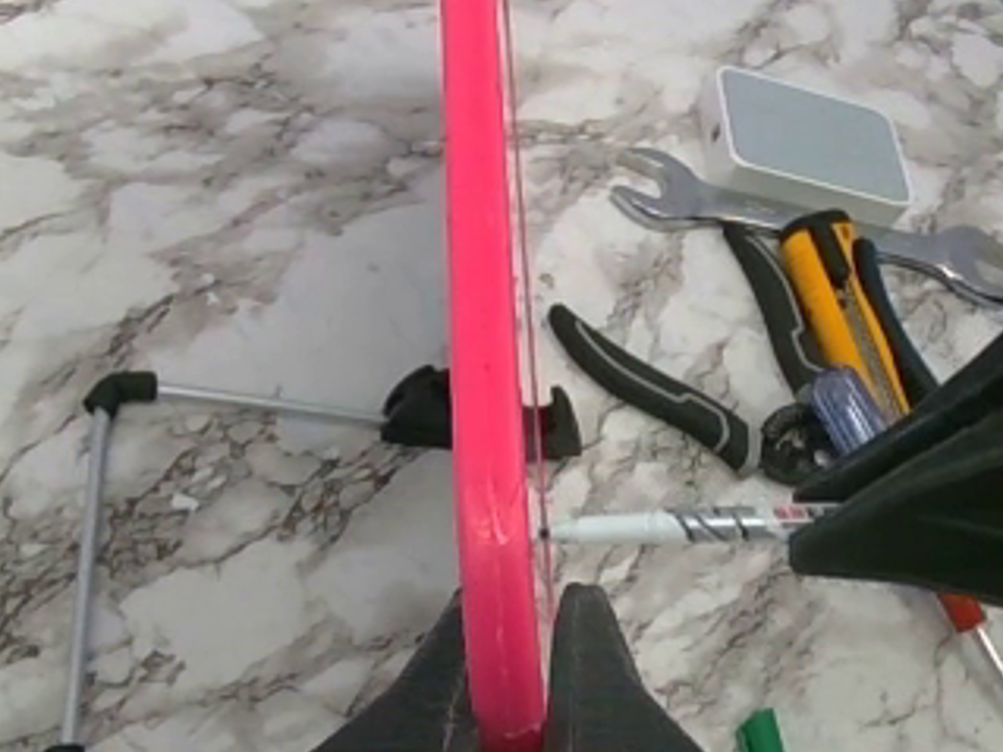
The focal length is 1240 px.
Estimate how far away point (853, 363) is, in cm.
54.0
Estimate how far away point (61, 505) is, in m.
0.390
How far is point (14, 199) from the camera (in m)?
0.442
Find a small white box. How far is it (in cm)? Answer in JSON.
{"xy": [800, 146], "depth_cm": 59.8}
